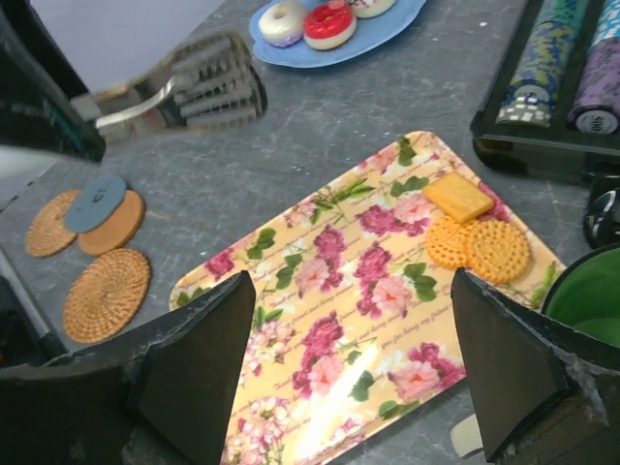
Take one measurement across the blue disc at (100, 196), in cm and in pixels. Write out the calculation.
Real size ≈ 8.5 cm
Edges: (72, 232), (117, 176)
Apparent size = √((117 − 72)² + (232 − 176)²) = 72 px
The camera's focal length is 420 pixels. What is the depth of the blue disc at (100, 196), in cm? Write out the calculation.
Distance = focal length × real size ÷ apparent size = 420 × 8.5 ÷ 72 = 49.6 cm
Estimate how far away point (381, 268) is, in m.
0.352
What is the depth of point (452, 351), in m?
0.302
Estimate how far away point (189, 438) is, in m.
0.092
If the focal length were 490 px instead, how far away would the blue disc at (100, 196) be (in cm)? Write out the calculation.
Distance = focal length × real size ÷ apparent size = 490 × 8.5 ÷ 72 = 57.8 cm
